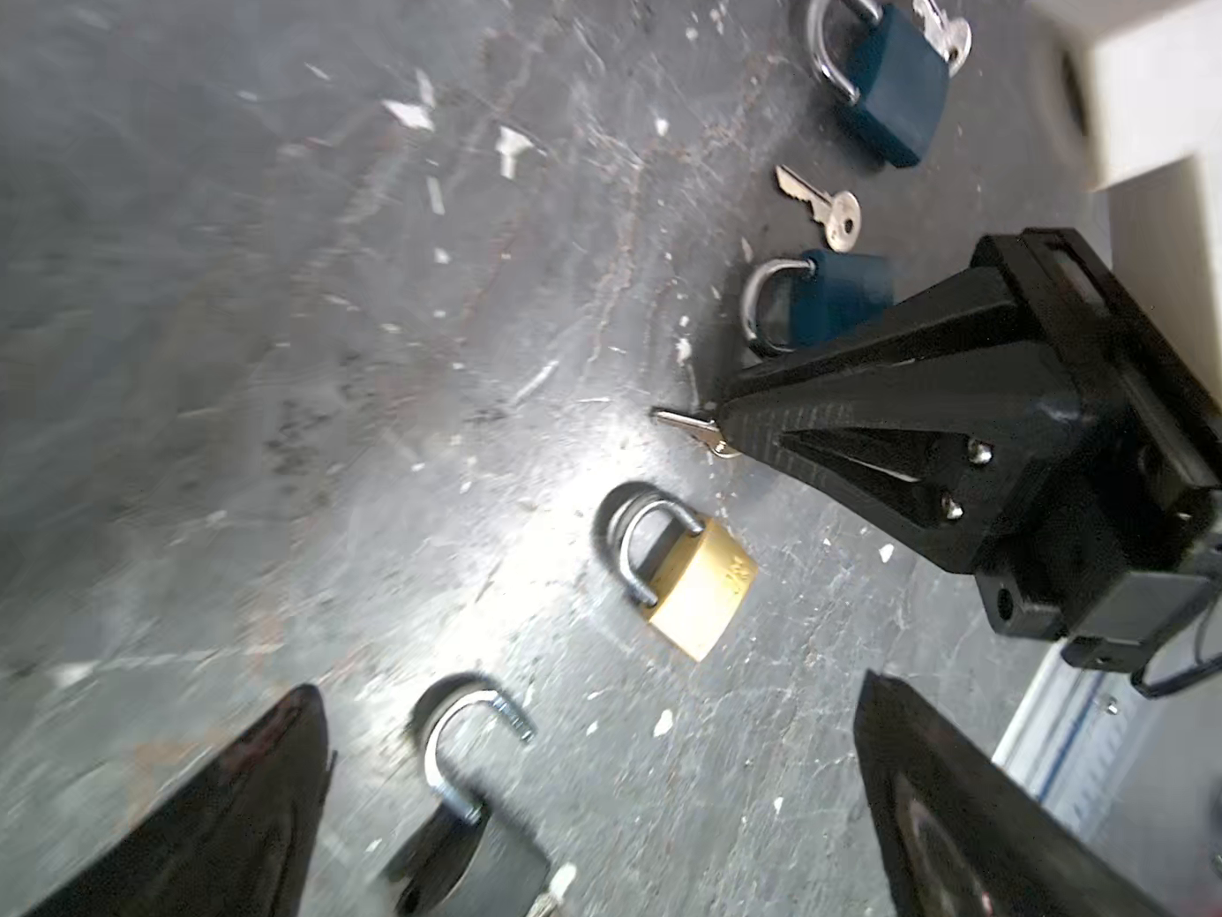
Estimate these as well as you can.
Does the dark lock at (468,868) fail to be farther from the camera than the key at (945,30)?
Yes.
A hand reaching in from which edge of the photo is more likely to knock the blue padlock at (844,284), left or right?
Right.
If a printer prints this photo starting from its bottom edge, which of the dark lock or the blue padlock at (844,284) gets printed first?
The dark lock.
Would the key at (945,30) have to shift left in the image to move horizontally toward the brass padlock at (692,593)?
Yes.
If y increases upward from the bottom of the image, is the y of the dark lock minus the y of the key at (945,30) positive or negative?
Negative.
Does nudging the brass padlock at (692,593) on its left side, as the camera sees it, move it farther or closer, relative to the dark lock?
Farther.
